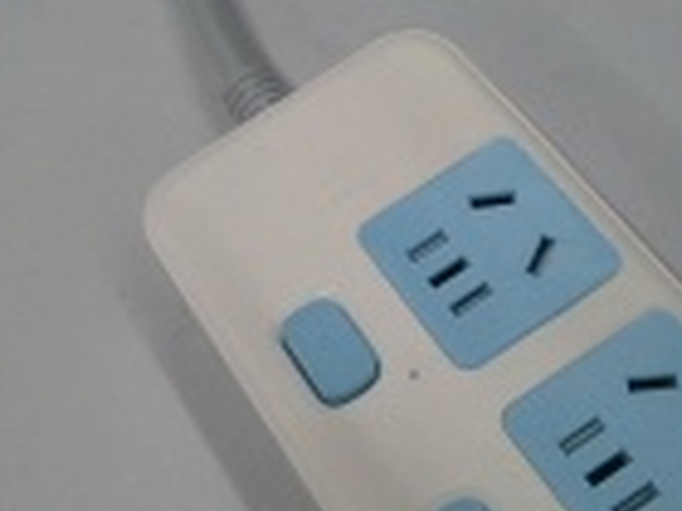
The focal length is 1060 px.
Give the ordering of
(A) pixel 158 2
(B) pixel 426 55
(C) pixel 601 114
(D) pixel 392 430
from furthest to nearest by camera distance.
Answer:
(A) pixel 158 2
(C) pixel 601 114
(B) pixel 426 55
(D) pixel 392 430

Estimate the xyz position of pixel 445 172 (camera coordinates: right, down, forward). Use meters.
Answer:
(0.019, -0.015, 0.194)

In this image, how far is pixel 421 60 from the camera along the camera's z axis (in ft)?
0.68

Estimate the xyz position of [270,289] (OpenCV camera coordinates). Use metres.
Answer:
(-0.013, 0.006, 0.189)

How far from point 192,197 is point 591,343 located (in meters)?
0.08

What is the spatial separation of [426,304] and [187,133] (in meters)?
0.09

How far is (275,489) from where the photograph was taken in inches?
7.99

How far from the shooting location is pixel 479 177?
193mm

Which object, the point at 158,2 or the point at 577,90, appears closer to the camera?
the point at 577,90

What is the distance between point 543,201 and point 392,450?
5.2cm

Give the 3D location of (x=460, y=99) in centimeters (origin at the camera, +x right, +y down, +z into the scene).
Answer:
(2.2, -2.9, 20.1)

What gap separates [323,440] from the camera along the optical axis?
0.577 ft

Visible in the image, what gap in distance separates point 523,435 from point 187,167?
0.08 meters

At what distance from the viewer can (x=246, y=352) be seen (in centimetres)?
18.5

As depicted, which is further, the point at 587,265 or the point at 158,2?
the point at 158,2

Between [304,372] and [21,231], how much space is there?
9.1cm

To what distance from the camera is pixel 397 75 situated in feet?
0.68

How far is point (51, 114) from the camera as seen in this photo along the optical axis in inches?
9.86

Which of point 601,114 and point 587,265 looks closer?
point 587,265

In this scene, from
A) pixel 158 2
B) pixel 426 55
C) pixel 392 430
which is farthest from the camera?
pixel 158 2

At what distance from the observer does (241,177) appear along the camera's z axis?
20.1cm

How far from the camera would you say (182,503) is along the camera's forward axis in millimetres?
204
